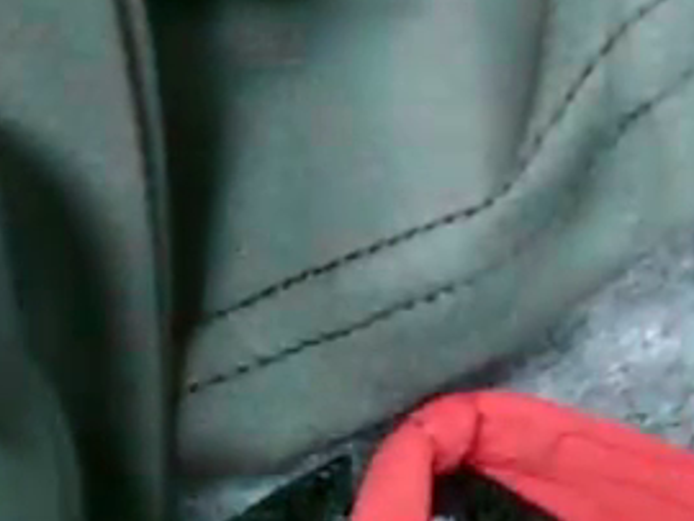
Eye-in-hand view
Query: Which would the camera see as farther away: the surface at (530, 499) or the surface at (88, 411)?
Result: the surface at (530, 499)
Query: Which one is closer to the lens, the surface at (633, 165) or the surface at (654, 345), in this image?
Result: the surface at (633, 165)
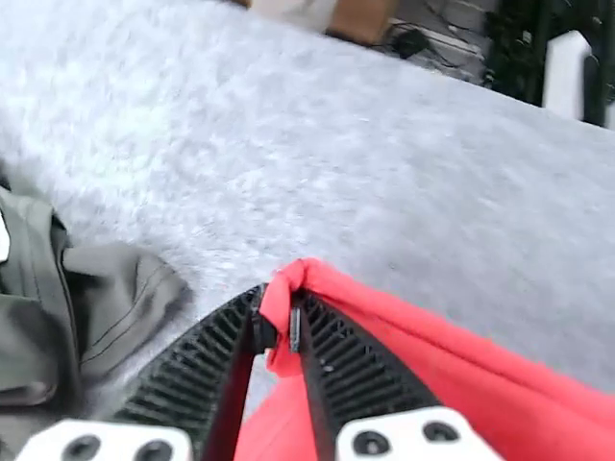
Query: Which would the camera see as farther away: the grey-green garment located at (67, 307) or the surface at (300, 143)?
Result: the surface at (300, 143)
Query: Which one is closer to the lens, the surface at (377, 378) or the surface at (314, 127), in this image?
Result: the surface at (377, 378)
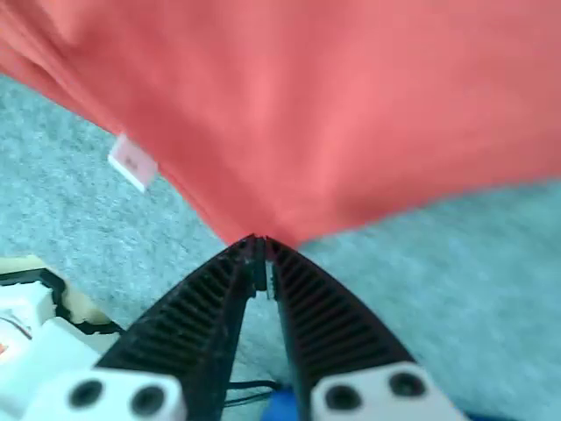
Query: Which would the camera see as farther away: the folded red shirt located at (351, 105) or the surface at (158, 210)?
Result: the surface at (158, 210)
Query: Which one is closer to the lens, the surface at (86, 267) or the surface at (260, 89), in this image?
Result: the surface at (260, 89)
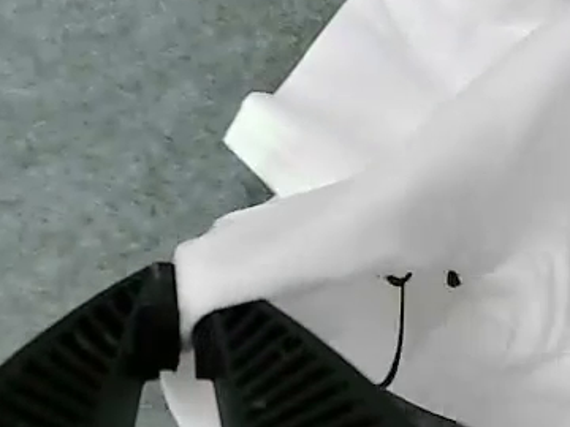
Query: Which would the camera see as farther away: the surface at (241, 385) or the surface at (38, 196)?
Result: the surface at (38, 196)
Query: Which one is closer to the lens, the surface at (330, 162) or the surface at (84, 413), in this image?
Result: the surface at (84, 413)
